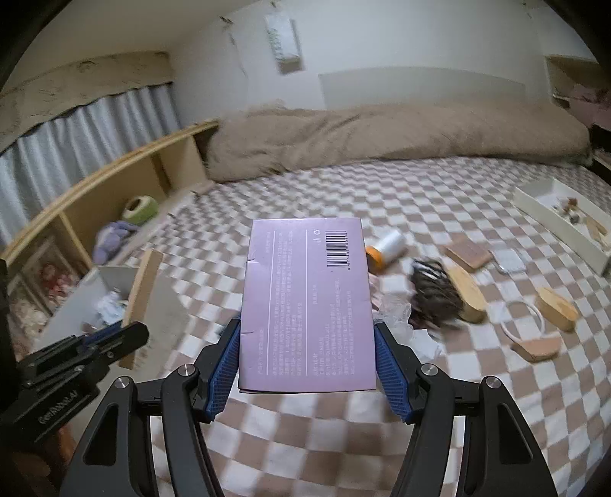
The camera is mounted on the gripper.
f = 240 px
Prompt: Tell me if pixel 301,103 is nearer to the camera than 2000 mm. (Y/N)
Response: Y

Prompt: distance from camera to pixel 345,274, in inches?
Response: Around 4.6 in

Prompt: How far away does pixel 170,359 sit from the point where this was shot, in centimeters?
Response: Around 31.0 cm

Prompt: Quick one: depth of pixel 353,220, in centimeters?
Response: Around 13.2 cm

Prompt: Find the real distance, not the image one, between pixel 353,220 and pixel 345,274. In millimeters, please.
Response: Around 35 mm

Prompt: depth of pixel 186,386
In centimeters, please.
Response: Around 6.5 cm

